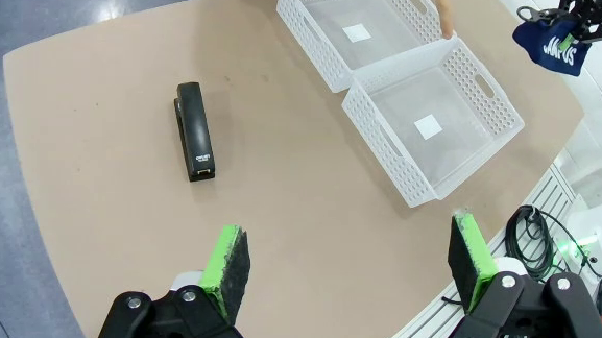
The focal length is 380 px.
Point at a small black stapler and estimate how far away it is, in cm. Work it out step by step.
Position in the image: (190, 111)
Endpoints: (184, 83), (203, 178)
Size in pixels = sqrt((203 - 184)^2 + (178 - 83)^2) = 97 px
Physical size ≈ 11.8 cm
Depth = focal length * physical size / size in pixels = 380 * 11.8 / 97 = 46.2 cm
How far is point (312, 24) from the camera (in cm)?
55.5
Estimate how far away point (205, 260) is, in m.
0.397
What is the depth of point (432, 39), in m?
0.736
